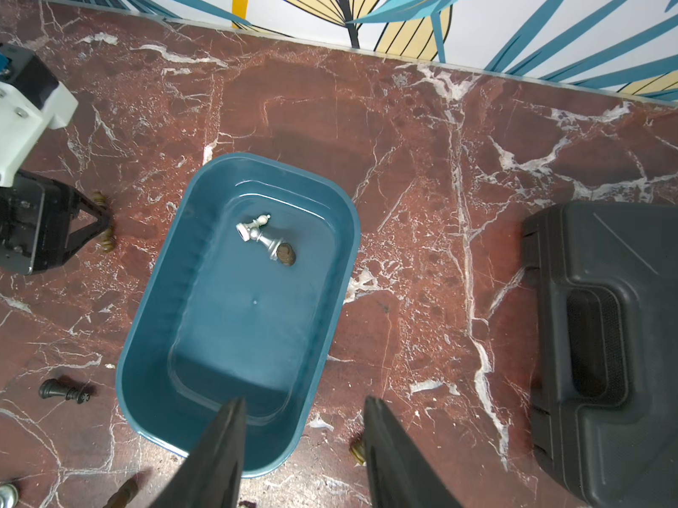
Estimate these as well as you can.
Prompt: Would turning the camera left swing it away from or toward the black case at (624, 343)? Format: JSON
Response: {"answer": "away from"}

Prompt: Assuming x increases rightward, does the black case at (624, 343) have a larger x-coordinate than the image's centre pixel? Format: JSON
Response: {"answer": "yes"}

